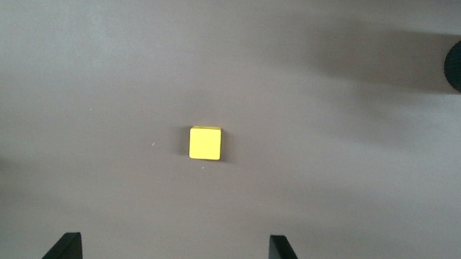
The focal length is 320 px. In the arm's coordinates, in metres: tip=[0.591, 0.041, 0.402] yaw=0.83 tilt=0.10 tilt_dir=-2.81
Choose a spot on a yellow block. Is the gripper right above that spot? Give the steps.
Yellow block: at (206, 138)
Where the gripper would land: (210, 148)
Error right in the image ≈ -0.007 m
Error up in the image ≈ 0.017 m
Image right, in the arm's axes = (cos(yaw), sin(yaw)) = (cos(0.83), sin(0.83)) = (0.675, 0.738)
Image up, in the arm's axes = (-sin(yaw), cos(yaw)) = (-0.738, 0.675)
Move = error right × image right + error up × image up = -0.007 × (0.675, 0.738) + 0.017 × (-0.738, 0.675) = (-0.017, 0.006) m
New position = tip + move = (0.591, 0.041) + (-0.017, 0.006) = (0.574, 0.047) m
Length of the move = √((-0.017)² + 0.006²) = 0.018 m
Lined up (within 0.02 m)? 0.018 < 0.02, so yes
